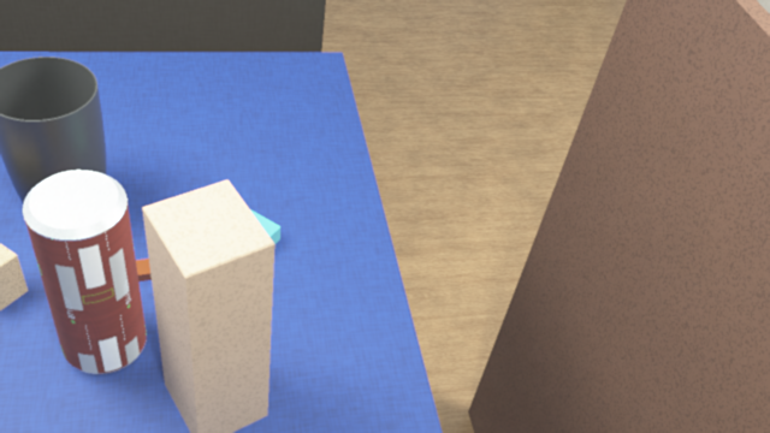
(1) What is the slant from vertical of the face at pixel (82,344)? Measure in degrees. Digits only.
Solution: 0
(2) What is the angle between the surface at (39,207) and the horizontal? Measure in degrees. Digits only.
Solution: 0
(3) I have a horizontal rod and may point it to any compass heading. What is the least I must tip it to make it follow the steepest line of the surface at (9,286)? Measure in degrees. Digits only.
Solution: 90
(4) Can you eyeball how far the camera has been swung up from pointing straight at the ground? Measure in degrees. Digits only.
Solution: 45
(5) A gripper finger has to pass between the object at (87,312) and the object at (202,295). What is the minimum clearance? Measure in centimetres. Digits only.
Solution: 3
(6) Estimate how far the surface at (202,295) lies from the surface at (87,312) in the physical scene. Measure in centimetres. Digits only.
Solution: 11
